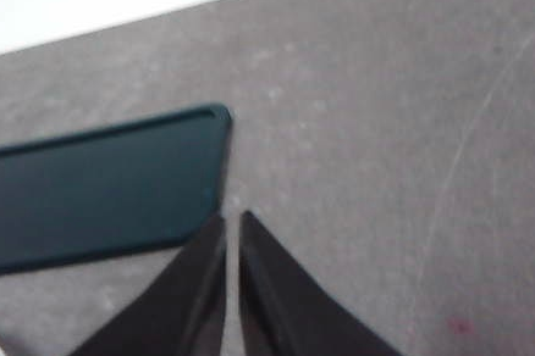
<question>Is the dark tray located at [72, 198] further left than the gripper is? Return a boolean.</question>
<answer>true</answer>
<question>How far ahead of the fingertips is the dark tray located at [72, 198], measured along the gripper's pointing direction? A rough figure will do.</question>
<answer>28 centimeters</answer>
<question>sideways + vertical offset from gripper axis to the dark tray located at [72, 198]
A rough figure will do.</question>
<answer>13 centimeters left and 16 centimeters down</answer>
